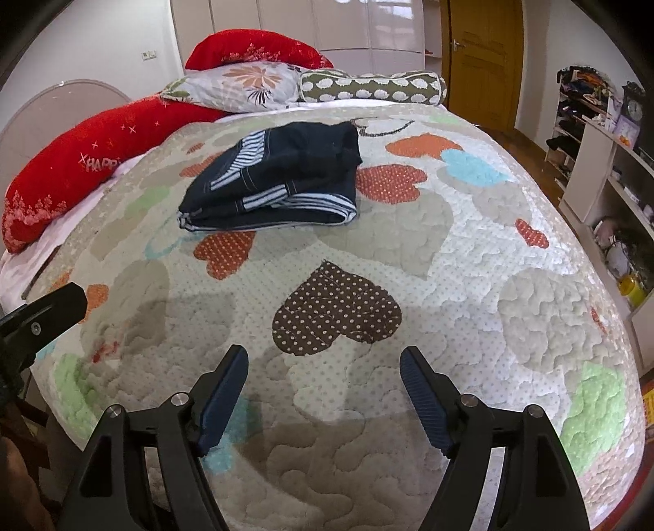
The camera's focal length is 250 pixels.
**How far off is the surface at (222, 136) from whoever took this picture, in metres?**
0.43 metres.

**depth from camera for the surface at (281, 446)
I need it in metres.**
0.11 metres.

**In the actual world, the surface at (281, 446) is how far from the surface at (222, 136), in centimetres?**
54 centimetres.

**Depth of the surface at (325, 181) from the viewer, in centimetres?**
21 centimetres.

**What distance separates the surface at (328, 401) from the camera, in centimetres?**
12 centimetres.

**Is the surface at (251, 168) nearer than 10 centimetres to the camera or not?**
No.

